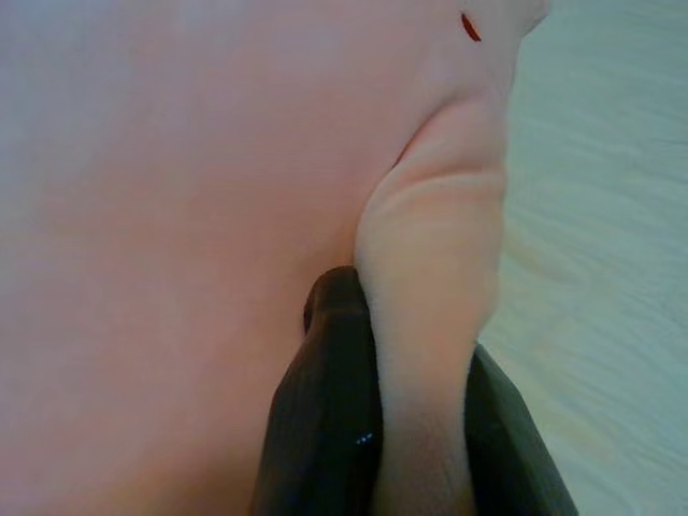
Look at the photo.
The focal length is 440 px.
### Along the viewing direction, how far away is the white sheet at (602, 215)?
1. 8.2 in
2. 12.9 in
2

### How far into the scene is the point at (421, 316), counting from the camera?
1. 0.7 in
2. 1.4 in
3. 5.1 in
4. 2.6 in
4

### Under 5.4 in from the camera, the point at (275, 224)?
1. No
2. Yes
2

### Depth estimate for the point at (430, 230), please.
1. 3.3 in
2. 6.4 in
1

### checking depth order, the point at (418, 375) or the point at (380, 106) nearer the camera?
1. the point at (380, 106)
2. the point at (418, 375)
2

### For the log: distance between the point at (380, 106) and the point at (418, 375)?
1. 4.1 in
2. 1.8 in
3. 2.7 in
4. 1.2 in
3

